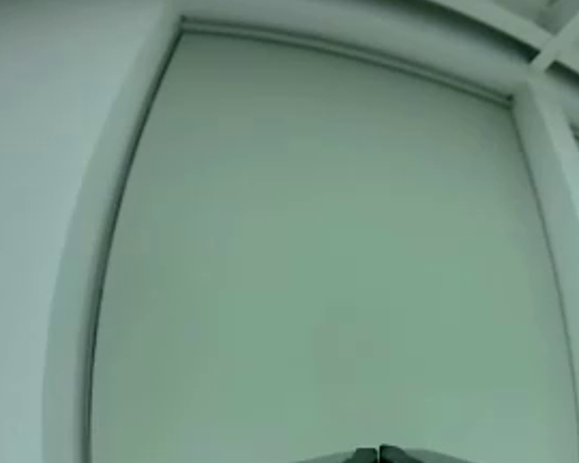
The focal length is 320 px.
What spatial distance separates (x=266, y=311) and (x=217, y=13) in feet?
3.945

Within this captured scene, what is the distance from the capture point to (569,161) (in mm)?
1101

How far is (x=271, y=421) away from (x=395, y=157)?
0.944 metres

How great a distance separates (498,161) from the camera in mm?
1221

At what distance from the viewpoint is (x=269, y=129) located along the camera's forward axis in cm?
109.3

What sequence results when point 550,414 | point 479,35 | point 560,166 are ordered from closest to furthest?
1. point 550,414
2. point 560,166
3. point 479,35

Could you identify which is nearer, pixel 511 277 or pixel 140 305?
pixel 140 305

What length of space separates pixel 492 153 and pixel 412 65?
0.539 metres

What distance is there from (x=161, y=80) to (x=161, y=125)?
223mm

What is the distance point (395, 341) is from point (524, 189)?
0.951 meters

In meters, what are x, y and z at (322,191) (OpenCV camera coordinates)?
(0.101, -0.125, 1.011)

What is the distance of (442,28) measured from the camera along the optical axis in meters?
1.265

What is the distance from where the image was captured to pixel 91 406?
2.207 feet

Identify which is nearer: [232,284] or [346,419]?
[346,419]

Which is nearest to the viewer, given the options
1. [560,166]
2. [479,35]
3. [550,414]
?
[550,414]

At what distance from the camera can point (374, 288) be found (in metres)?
0.888

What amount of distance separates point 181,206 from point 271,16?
897 mm

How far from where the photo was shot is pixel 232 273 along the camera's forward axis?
862 millimetres

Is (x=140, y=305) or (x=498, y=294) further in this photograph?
(x=498, y=294)

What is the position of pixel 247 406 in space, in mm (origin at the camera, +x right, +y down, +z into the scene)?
(-114, 413, 715)

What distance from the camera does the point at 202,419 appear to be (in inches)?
27.19

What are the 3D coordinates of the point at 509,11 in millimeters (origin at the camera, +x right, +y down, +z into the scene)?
(923, -1055, 1151)

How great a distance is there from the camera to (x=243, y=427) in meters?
0.690
